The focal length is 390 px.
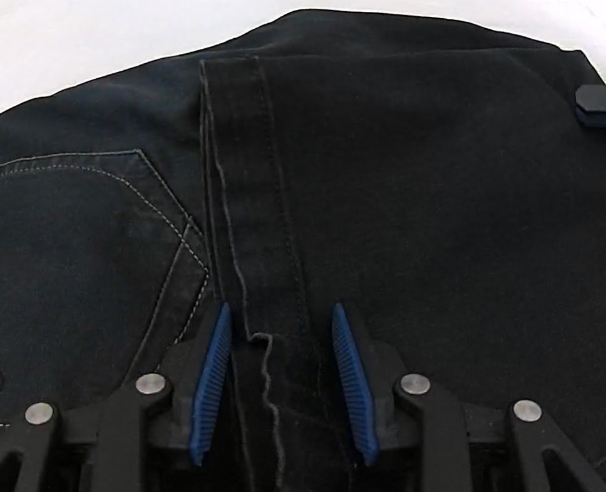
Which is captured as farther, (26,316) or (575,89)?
(575,89)

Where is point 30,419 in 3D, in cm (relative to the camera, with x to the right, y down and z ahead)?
(-5.6, 3.8, 6.1)

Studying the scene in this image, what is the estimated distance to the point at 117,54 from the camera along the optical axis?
0.23m

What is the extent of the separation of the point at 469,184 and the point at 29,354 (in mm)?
176

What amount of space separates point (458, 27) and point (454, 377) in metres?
0.19

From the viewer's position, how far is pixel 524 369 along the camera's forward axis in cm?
11.1

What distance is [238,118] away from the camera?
5.75 inches

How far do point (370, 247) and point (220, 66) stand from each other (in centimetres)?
10.4

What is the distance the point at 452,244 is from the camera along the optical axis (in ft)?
0.42

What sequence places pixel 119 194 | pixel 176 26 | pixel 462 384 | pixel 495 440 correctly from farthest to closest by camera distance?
1. pixel 176 26
2. pixel 119 194
3. pixel 462 384
4. pixel 495 440

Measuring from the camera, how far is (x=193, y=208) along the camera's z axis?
139 mm

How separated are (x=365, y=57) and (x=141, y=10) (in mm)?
224

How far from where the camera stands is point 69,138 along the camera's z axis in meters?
0.16

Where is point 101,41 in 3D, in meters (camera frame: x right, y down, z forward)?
(-0.156, -0.157, 0.242)

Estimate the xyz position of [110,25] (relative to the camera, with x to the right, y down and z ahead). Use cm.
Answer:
(-15.9, -18.1, 25.6)

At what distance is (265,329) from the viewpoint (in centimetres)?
11.7

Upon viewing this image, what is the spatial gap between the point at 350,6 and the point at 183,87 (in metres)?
0.17

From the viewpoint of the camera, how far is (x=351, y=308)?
0.11 m

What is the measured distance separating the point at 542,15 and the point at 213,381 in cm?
39.9

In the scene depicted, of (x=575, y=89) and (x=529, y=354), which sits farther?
(x=575, y=89)

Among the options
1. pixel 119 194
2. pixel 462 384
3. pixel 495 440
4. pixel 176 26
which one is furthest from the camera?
pixel 176 26

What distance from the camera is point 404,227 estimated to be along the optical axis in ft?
0.43

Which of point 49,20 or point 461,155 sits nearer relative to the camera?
point 461,155
